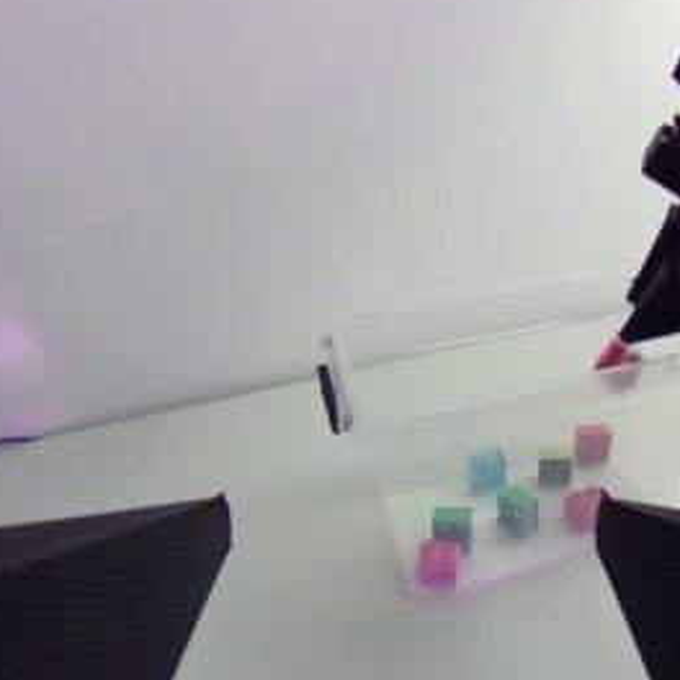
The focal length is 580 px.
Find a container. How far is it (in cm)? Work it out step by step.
Location: (462, 377)
Edges: (512, 287), (560, 556)
Size in pixels = sqrt((560 - 512)^2 + (556 - 287)^2) = 273 px
True size ≈ 23.5 cm
Distance = focal length * true size / size in pixels = 580 * 23.5 / 273 = 49.9 cm
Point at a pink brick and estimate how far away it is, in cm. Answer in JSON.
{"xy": [439, 555], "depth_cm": 42.5}
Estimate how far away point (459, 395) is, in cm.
52.2
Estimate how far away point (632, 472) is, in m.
0.416
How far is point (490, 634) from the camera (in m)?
0.385
